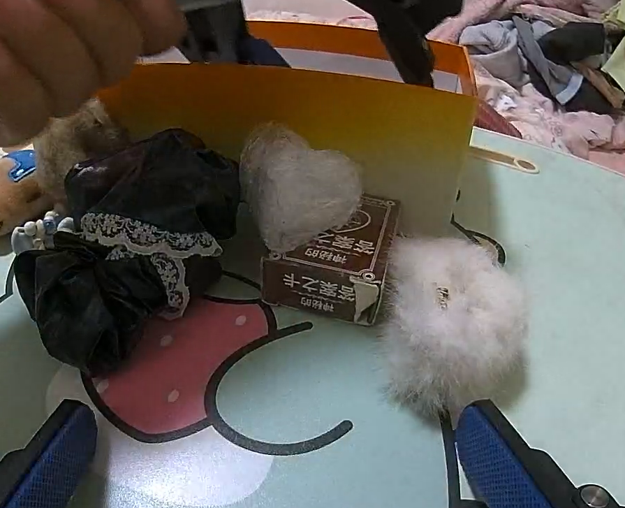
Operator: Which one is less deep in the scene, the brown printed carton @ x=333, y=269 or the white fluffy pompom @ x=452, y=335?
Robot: The white fluffy pompom
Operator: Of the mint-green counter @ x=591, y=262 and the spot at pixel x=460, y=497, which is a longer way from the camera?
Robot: The mint-green counter @ x=591, y=262
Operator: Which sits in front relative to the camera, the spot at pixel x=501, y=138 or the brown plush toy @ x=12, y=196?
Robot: The brown plush toy @ x=12, y=196
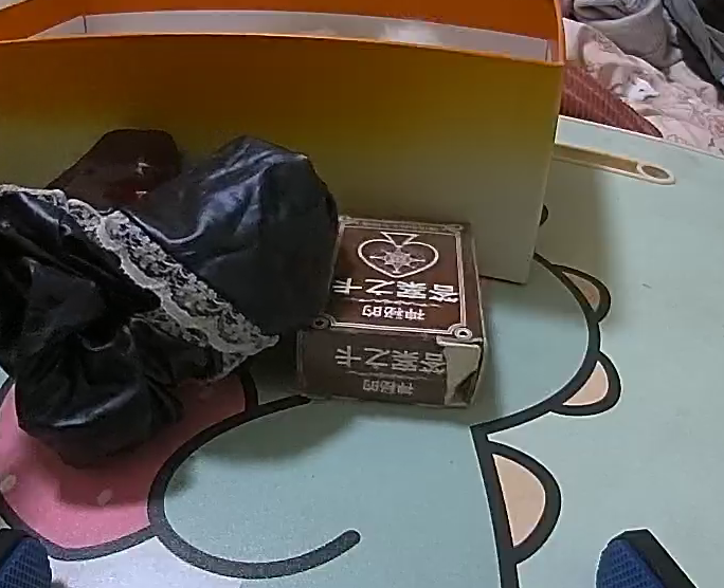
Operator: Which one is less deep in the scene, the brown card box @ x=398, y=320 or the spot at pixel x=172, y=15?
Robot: The brown card box @ x=398, y=320
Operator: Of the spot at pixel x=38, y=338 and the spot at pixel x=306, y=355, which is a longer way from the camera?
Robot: The spot at pixel x=306, y=355
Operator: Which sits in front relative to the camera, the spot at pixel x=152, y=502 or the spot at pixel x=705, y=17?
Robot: The spot at pixel x=152, y=502
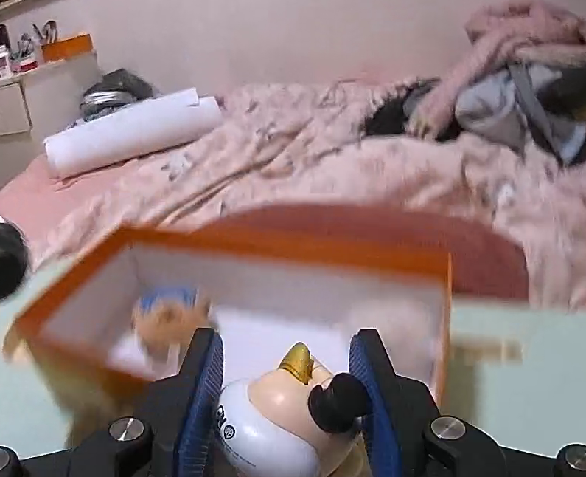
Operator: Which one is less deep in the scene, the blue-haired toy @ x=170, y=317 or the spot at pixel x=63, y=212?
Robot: The blue-haired toy @ x=170, y=317
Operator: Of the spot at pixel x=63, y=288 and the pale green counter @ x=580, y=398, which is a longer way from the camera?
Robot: The spot at pixel x=63, y=288
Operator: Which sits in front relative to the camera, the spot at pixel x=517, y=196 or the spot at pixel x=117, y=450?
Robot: The spot at pixel x=117, y=450
